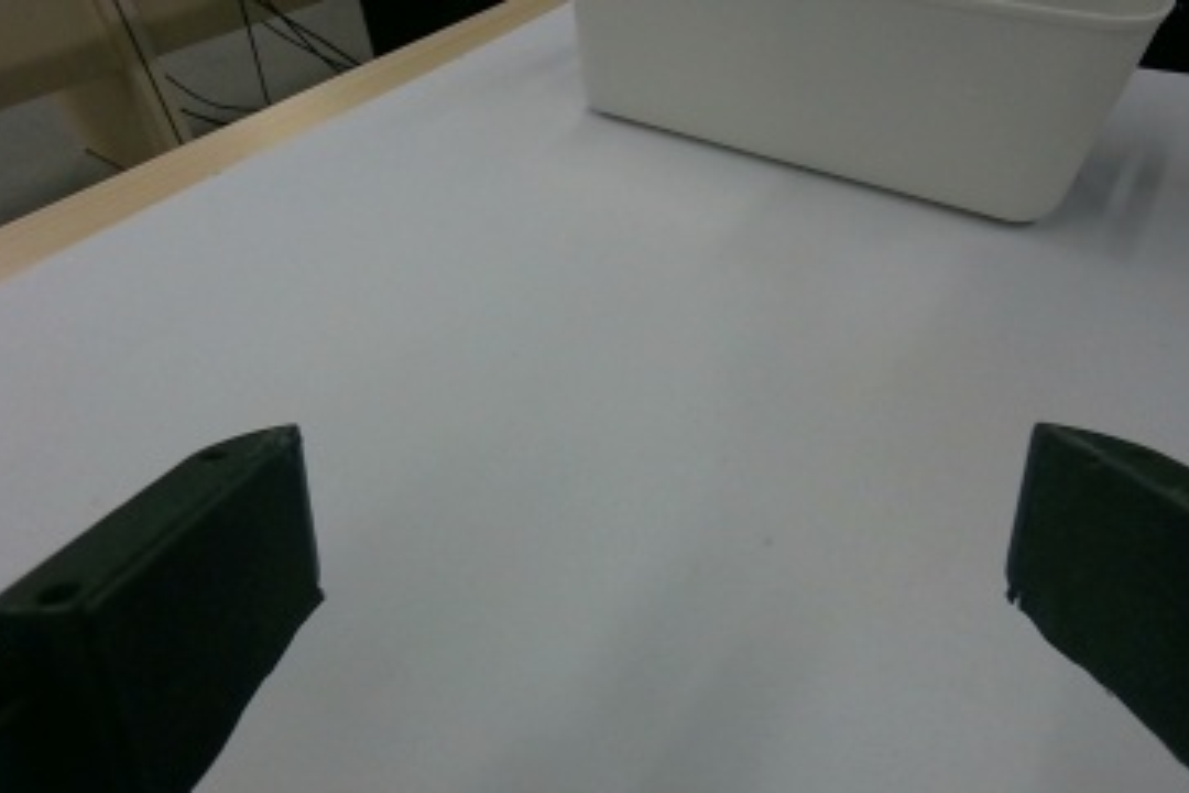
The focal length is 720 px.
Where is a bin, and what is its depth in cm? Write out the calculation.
Location: (880, 90)
Edge pixels: (606, 112), (1108, 112)
Size in the image = 1108 − 606 = 502 px
Physical size ≈ 24.8 cm
Distance = focal length × physical size / size in the image = 720 × 24.8 / 502 = 35.6 cm
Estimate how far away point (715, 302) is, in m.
0.310
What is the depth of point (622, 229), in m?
0.351
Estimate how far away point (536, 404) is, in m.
0.268
